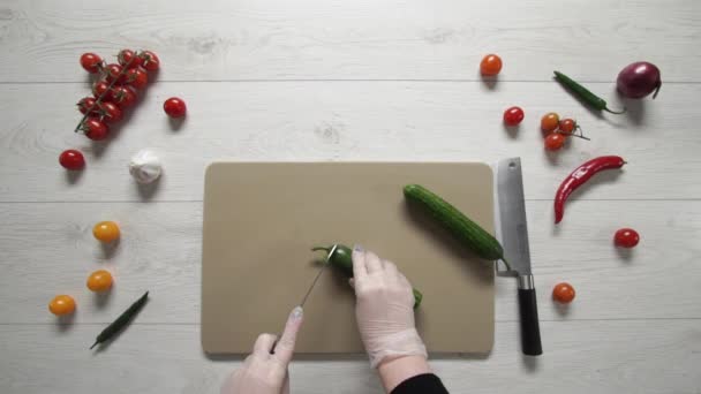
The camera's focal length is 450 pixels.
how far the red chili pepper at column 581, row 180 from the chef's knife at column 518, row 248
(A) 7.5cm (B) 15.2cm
B

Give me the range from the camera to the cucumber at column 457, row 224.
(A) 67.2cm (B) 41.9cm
A

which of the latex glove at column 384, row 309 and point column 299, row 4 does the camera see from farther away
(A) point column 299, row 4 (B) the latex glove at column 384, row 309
A

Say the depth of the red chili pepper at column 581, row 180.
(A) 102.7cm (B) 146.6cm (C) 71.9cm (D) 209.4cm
C

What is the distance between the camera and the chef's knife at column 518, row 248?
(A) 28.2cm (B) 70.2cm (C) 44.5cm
B

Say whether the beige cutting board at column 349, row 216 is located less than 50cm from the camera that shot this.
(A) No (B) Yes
A

